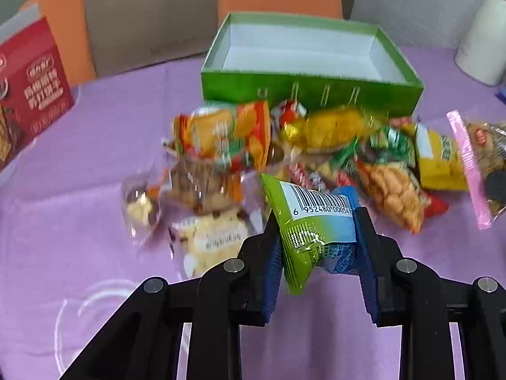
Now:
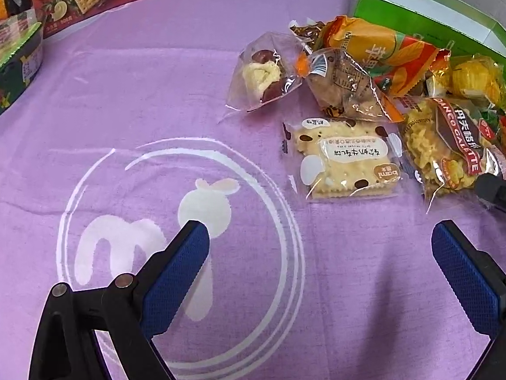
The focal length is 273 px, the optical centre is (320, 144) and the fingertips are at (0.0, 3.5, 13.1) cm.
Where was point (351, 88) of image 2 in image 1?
[196, 188]
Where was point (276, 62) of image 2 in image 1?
[144, 195]
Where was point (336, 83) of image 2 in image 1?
[185, 188]
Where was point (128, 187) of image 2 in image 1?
[84, 329]
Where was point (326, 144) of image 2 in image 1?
[199, 241]
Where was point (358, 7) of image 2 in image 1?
[204, 85]
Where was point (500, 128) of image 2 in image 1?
[357, 171]
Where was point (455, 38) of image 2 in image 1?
[301, 82]
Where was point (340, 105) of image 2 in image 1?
[197, 204]
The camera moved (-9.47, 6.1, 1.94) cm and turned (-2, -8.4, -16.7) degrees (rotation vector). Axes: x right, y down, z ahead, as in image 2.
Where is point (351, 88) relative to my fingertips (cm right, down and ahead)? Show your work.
Same point in image 1: (196, 188)
Lens distortion: too large to triangulate
Depth by eye ≈ 18.2 cm
Right of the camera ≈ 2.1 cm
Down from the camera ≈ -3.9 cm
Offset = (right, down, depth) − fingertips = (2.1, -3.9, 18.2) − (0.0, 3.5, 13.1) = (2.1, -7.4, 5.1) cm
Between the fingers? no
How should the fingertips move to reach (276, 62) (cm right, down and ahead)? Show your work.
Same point in image 1: (144, 195)
Lens distortion: too large to triangulate
Depth by eye ≈ 18.2 cm
Right of the camera ≈ -3.1 cm
Down from the camera ≈ -5.8 cm
Offset = (right, down, depth) − fingertips = (-3.1, -5.8, 18.2) − (0.0, 3.5, 13.1) = (-3.1, -9.3, 5.1) cm
Between the fingers? no
